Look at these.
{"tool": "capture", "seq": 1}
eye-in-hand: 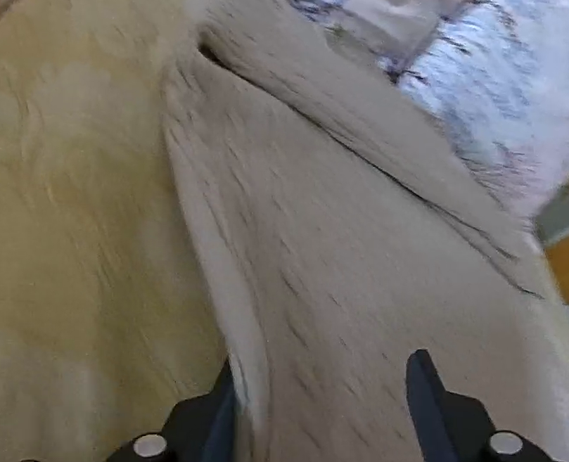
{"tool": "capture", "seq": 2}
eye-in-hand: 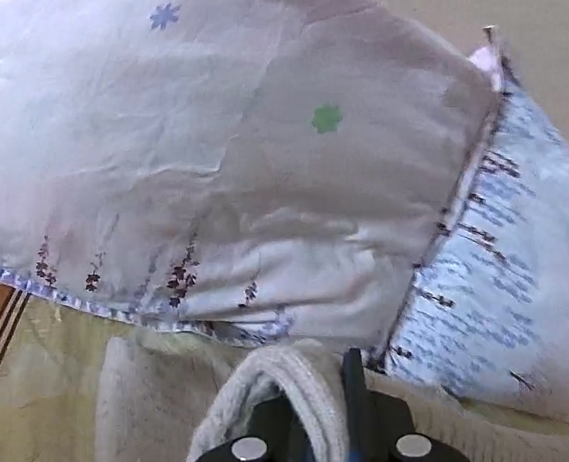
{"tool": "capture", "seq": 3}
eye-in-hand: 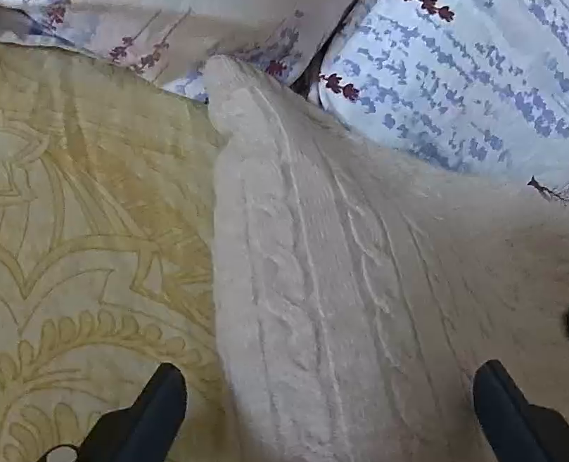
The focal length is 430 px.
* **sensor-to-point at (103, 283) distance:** 135 millimeters
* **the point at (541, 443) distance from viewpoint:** 70 millimeters
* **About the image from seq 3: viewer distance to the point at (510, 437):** 83 millimeters
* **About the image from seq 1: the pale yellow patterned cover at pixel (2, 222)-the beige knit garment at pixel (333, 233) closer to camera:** the pale yellow patterned cover
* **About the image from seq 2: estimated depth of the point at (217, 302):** 332 millimeters
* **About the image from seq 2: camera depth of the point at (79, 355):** 281 millimeters
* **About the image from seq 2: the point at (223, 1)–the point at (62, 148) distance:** 139 millimeters
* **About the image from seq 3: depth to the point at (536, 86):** 225 millimeters
